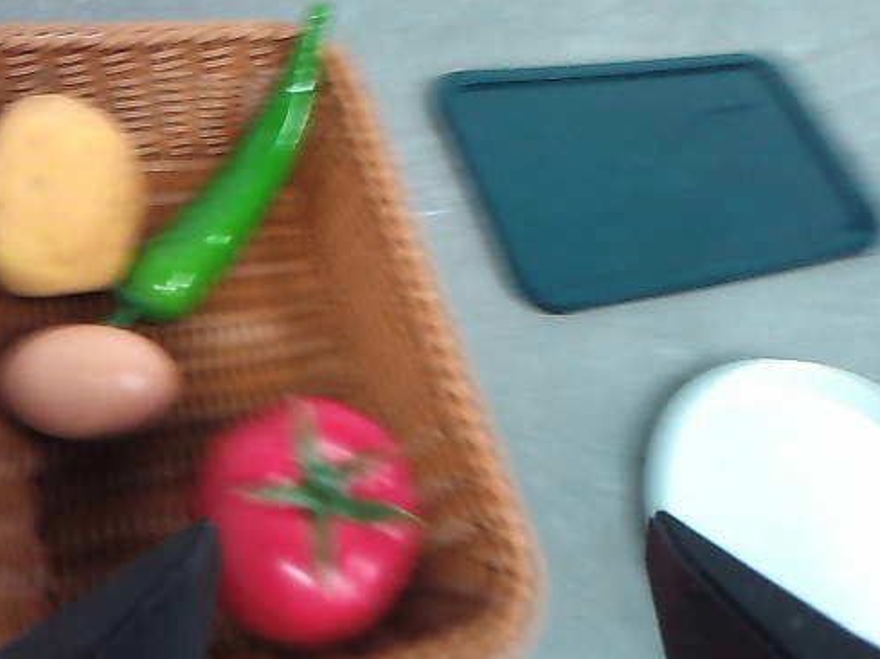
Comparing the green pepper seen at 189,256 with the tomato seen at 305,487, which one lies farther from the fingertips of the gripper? the green pepper
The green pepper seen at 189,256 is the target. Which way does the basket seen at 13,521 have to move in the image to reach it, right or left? right
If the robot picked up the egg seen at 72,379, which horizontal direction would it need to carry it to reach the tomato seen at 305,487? right
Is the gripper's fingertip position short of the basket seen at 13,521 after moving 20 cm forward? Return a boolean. false
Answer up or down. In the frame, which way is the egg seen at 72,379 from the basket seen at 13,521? up
